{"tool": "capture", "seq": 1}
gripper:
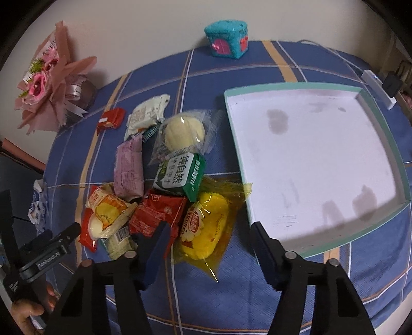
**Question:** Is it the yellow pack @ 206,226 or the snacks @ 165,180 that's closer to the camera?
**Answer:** The yellow pack.

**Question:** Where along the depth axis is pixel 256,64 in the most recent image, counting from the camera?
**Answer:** 0.253 meters.

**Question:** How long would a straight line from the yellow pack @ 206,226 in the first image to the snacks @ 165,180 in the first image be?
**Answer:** 0.070 meters.

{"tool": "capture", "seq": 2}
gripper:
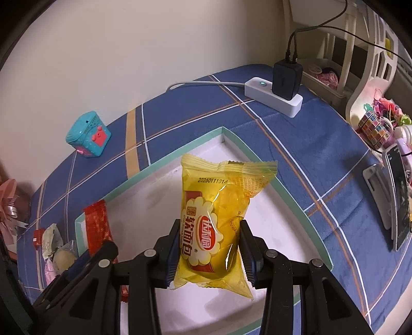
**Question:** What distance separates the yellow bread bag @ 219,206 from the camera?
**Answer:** 0.096 meters.

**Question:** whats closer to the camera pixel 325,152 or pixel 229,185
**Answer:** Pixel 229,185.

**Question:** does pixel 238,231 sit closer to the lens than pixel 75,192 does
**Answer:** Yes.

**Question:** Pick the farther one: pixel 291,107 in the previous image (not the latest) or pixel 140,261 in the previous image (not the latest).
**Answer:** Pixel 291,107 in the previous image (not the latest).

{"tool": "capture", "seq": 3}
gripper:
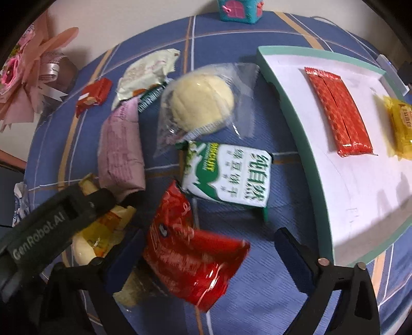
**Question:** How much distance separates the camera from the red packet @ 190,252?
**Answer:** 0.088 meters.

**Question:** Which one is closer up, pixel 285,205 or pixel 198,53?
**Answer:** Pixel 285,205.

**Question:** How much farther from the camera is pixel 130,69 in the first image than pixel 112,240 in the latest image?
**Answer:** 0.267 meters.

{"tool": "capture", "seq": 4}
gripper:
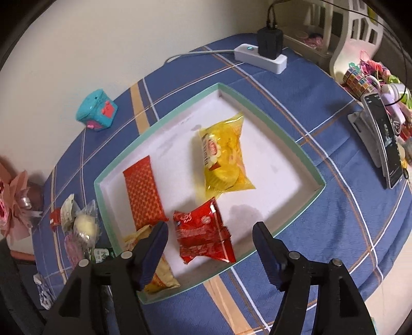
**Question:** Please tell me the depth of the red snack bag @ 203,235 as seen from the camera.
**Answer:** 0.156 meters.

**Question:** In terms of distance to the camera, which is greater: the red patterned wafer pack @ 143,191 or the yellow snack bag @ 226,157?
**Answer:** The red patterned wafer pack.

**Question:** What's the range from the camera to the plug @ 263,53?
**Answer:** 0.229 meters.

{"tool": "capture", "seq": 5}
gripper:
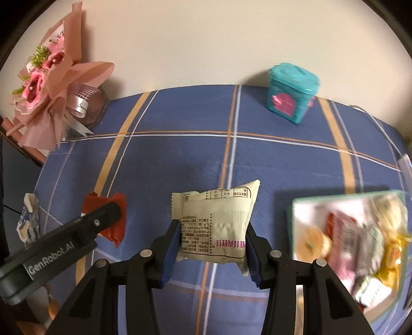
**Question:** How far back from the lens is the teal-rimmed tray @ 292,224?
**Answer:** 0.157 meters.

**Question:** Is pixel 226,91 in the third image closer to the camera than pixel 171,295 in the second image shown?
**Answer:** Yes.

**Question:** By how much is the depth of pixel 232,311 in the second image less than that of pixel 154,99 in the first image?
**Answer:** 0.085 meters.

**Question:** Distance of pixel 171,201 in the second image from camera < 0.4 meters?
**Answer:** Yes.

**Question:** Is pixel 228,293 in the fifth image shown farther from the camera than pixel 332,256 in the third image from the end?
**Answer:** Yes.

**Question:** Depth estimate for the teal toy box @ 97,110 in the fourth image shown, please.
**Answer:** 0.268 meters.

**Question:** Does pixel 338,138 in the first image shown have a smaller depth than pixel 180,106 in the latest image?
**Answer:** Yes.

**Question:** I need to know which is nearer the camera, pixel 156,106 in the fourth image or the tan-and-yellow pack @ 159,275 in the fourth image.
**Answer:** The tan-and-yellow pack @ 159,275 in the fourth image.

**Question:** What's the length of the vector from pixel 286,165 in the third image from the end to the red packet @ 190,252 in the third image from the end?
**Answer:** 0.102 meters.

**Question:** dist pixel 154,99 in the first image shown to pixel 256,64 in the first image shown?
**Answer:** 0.221 meters.

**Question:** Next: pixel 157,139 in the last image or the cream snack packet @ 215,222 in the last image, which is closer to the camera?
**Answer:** The cream snack packet @ 215,222 in the last image.

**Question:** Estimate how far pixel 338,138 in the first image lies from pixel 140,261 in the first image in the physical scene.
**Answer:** 0.275 meters.

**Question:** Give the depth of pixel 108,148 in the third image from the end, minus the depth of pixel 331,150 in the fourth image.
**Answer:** -0.067 meters.

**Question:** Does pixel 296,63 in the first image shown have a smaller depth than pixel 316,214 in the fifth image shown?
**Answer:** No.

